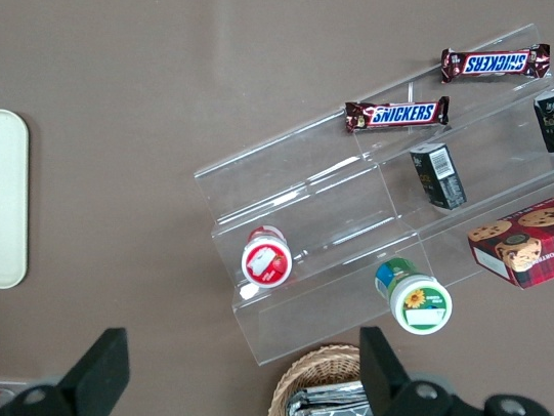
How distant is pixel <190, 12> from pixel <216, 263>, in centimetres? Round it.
36 centimetres.
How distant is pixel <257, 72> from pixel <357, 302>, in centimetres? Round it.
34 centimetres.
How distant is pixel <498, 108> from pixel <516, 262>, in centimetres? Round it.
28 centimetres.
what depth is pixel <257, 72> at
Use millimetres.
562 millimetres.
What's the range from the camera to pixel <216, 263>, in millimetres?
601 millimetres.
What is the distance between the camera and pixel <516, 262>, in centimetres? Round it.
36 centimetres.
